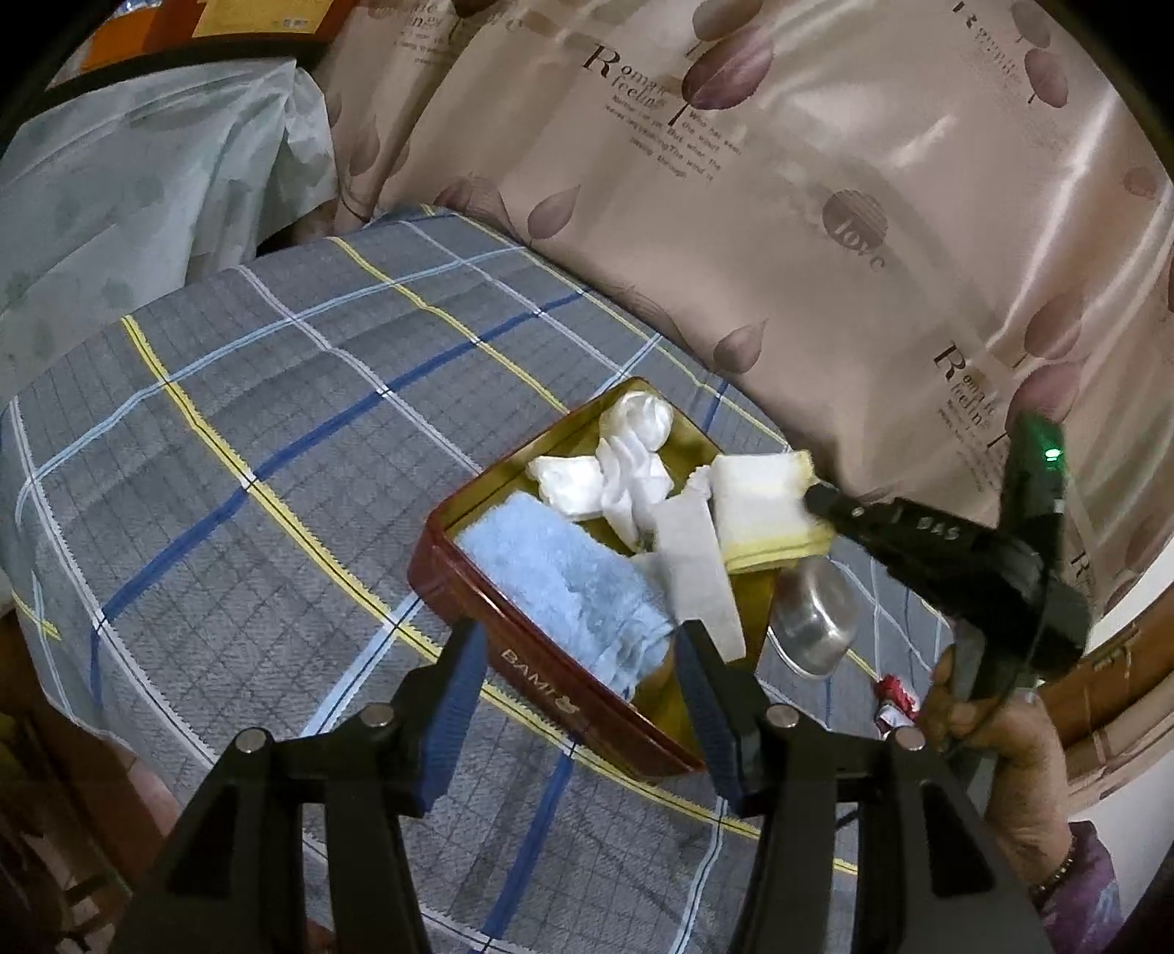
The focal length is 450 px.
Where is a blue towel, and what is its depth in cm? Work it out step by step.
Location: (557, 579)
Edges: (489, 510), (661, 663)
Size in the image = sqrt((661 - 489)^2 + (663 - 510)^2) = 230 px
True size: about 11.1 cm
Depth = focal length * true size / size in the image = 450 * 11.1 / 230 = 21.7 cm
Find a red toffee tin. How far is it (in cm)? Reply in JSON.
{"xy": [543, 678], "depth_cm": 18.8}
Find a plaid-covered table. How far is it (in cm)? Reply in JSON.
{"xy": [279, 410], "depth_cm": 21.3}
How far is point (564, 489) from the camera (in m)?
0.271
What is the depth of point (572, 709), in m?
0.190
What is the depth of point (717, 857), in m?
0.190
